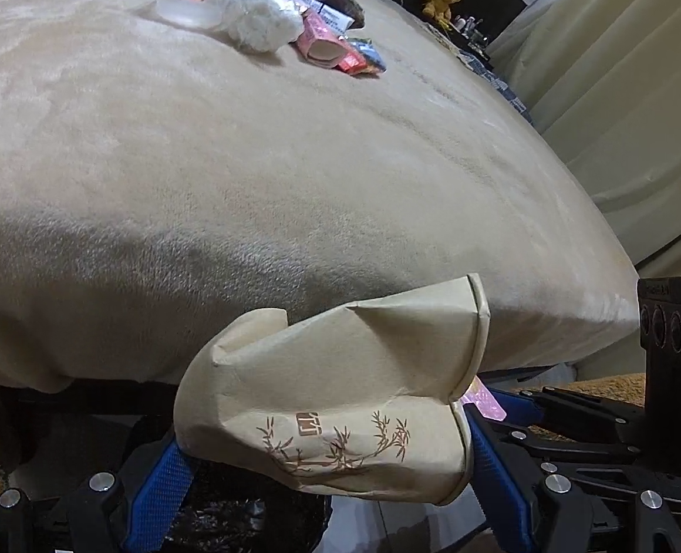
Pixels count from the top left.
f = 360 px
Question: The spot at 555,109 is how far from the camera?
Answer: about 144.5cm

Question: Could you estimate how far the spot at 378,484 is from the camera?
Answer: about 8.4cm

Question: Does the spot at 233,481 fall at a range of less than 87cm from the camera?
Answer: yep

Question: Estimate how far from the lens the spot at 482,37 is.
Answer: about 180.9cm

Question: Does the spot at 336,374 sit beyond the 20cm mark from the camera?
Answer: nope

